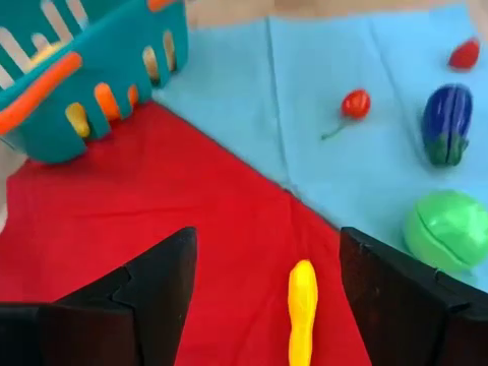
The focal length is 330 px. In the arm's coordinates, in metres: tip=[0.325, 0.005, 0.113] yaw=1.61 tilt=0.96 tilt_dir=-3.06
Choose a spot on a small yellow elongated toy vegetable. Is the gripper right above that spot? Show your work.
Small yellow elongated toy vegetable: at (301, 311)
Where the gripper would land: (266, 321)
Error right in the image ≈ 0.021 m
Error up in the image ≈ 0.004 m
Image right, in the arm's axes = (cos(yaw), sin(yaw)) = (cos(1.61), sin(1.61)) = (-0.039, 0.999)
Image up, in the arm's axes = (-sin(yaw), cos(yaw)) = (-0.999, -0.039)
Move = error right × image right + error up × image up = 0.021 × (-0.039, 0.999) + 0.004 × (-0.999, -0.039) = (-0.005, 0.021) m
Target = tip + move = (0.325, 0.005) + (-0.005, 0.021) = (0.320, 0.026) m
Length of the move = √((-0.005)² + 0.021²) = 0.022 m
Lined up (within 0.02 m)? 0.022 ≥ 0.02, so no
